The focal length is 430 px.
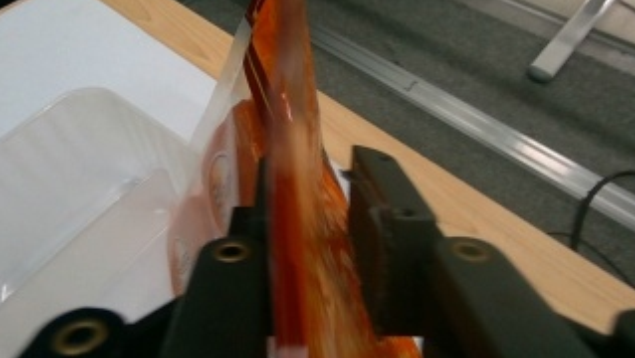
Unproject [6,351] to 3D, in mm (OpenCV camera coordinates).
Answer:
(-169, 94, 225)

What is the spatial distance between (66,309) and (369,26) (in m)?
1.334

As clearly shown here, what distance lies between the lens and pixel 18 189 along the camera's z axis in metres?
0.250

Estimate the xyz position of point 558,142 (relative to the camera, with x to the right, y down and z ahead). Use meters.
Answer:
(0.644, -0.100, 1.204)

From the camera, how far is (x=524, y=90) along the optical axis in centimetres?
129.7

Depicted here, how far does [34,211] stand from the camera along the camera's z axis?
0.882 feet

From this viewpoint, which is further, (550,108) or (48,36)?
(550,108)

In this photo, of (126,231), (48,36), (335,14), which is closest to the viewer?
(126,231)

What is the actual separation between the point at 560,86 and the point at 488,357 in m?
1.461

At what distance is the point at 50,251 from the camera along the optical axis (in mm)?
288

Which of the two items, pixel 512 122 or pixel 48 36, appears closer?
pixel 48 36

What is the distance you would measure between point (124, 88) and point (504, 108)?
1.138m

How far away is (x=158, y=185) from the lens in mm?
265

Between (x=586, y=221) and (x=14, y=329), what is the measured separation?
1.178 metres

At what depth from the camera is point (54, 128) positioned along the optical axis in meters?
0.249

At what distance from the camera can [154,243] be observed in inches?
11.58

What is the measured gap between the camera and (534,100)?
1.278 m

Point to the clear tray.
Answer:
[52, 209]

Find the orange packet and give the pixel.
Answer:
[293,168]
